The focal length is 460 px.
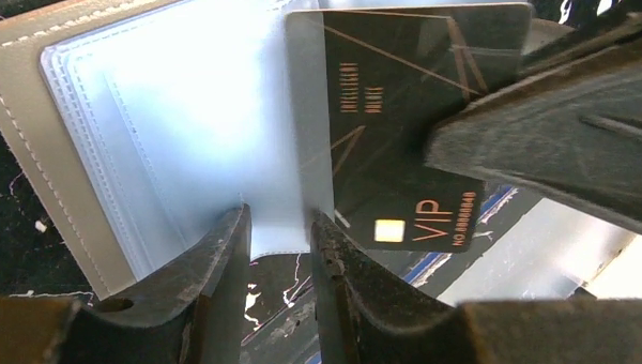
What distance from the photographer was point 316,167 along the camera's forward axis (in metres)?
0.140

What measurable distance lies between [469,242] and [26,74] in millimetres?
128

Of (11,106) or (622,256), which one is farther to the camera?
(622,256)

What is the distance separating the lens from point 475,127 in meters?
0.112

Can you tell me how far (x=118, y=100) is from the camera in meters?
0.102

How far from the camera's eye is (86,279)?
0.432ft

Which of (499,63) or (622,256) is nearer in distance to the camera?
(499,63)

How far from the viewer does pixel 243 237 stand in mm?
130

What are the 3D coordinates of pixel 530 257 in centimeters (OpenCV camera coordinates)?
(19.1, 6.9, 44.2)

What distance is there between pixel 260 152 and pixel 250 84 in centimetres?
2.2

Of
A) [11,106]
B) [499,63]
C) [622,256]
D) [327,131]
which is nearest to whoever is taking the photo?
[11,106]

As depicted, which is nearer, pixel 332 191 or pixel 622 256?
pixel 332 191

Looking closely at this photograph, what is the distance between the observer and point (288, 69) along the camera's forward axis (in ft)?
0.398

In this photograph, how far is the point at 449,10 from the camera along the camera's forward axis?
0.346 feet

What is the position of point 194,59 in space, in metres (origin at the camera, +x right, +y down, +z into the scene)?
(-0.031, -0.030, 0.108)

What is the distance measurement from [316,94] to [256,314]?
114mm

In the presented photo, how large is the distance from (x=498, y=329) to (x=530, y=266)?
1.539 ft

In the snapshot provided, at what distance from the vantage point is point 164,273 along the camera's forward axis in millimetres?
90

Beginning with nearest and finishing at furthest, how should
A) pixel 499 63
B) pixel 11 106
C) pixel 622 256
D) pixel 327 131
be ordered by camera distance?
pixel 11 106 → pixel 499 63 → pixel 327 131 → pixel 622 256

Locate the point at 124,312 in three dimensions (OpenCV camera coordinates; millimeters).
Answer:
(-30, 20, 68)

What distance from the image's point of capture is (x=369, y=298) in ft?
0.260

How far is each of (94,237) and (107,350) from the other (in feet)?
0.286

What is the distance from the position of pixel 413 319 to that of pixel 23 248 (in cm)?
10.1
